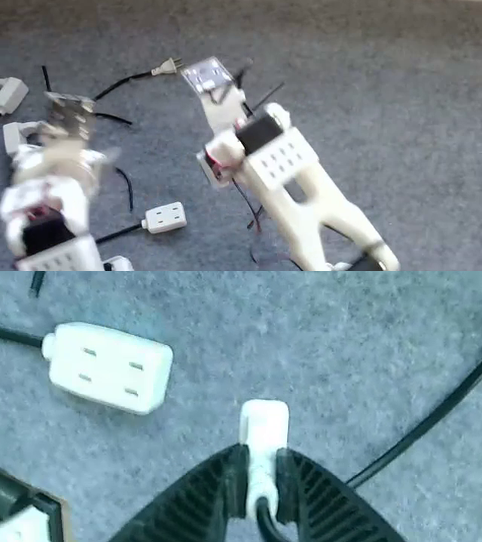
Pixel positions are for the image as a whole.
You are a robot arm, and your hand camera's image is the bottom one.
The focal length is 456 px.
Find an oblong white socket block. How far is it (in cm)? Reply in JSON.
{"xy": [111, 366], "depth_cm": 20.1}
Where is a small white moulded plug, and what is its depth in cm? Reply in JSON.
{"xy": [264, 422], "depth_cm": 14.0}
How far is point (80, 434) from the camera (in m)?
0.229
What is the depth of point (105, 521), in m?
0.238
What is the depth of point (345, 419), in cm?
22.1
